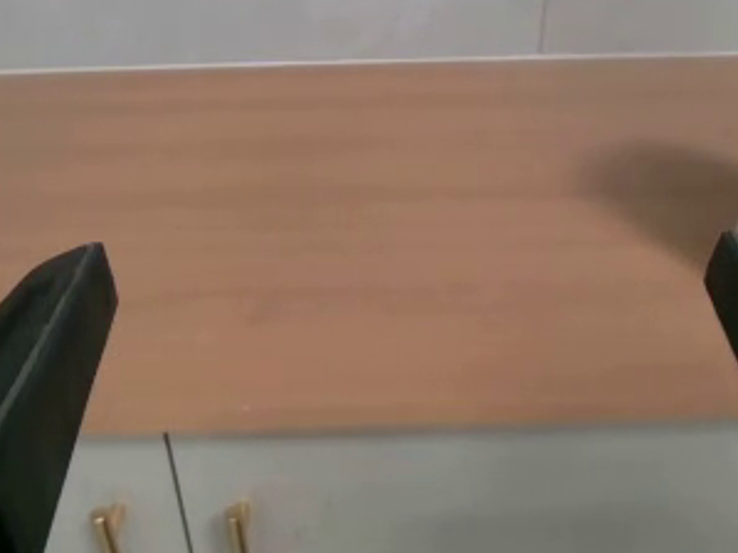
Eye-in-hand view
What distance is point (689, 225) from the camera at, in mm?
Close to 606 mm.
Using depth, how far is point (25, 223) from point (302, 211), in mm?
I get 215 mm.
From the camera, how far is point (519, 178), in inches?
Close to 26.5 in.
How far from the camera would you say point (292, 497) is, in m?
0.488 m.
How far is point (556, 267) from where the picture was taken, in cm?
Looks like 55.6 cm.
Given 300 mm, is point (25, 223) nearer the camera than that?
no
